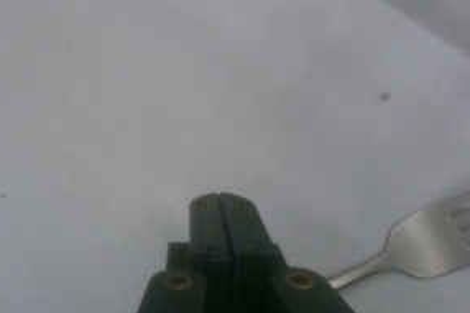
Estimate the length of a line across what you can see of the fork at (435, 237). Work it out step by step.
Physical size ≈ 2.4 cm
Edges: (425, 208), (449, 273)
Size in the image = sqrt((449 - 425)^2 + (273 - 208)^2) = 69 px
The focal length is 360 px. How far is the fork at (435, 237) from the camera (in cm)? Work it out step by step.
Distance from the camera = focal length * physical size / size in the image = 360 * 2.4 / 69 = 12.5 cm
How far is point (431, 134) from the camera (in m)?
0.141
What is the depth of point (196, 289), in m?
0.068
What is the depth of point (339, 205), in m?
0.138
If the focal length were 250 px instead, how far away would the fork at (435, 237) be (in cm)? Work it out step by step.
Distance from the camera = focal length * physical size / size in the image = 250 * 2.4 / 69 = 8.7 cm
